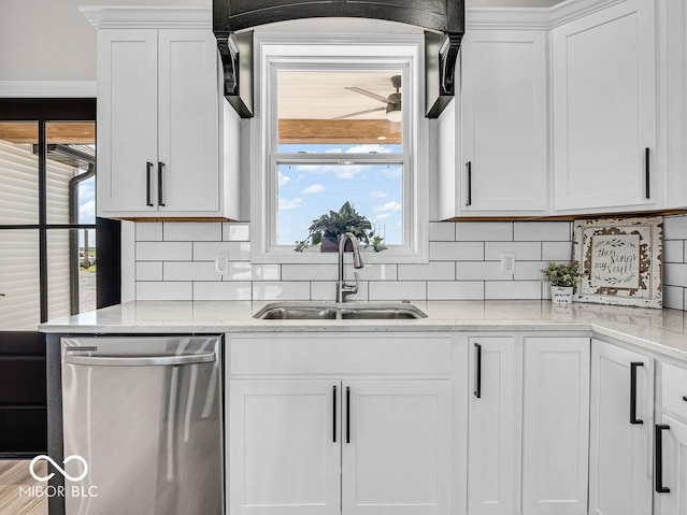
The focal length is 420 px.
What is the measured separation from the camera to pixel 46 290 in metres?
2.21

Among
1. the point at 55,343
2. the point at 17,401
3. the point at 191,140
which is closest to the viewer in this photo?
the point at 55,343

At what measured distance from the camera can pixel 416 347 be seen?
154 centimetres

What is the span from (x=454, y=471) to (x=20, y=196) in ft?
8.10

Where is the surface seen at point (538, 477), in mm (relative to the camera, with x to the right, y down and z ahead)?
(720, 816, 1537)

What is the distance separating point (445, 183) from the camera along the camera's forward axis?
2.00 meters

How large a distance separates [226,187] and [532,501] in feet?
5.80

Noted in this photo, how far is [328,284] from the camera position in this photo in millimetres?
2168

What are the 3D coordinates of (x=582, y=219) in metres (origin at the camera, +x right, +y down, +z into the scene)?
(1.21, -0.19, 2.11)

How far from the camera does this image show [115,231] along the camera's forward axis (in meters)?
2.18

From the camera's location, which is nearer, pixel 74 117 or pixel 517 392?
pixel 517 392

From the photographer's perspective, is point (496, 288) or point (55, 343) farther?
point (496, 288)

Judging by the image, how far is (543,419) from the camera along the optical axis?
1534mm

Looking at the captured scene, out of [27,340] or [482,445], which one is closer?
[482,445]

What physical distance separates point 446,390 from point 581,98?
134 cm

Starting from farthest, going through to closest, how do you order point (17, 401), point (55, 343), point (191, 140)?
point (17, 401), point (191, 140), point (55, 343)

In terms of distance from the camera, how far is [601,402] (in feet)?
4.82

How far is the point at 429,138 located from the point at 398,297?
2.76 ft

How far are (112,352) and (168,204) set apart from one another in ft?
2.20

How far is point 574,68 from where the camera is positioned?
1.77m

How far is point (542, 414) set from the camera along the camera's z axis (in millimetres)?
1534

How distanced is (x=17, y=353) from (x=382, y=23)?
102 inches

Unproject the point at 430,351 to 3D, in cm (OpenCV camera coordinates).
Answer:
(32, 35, 154)
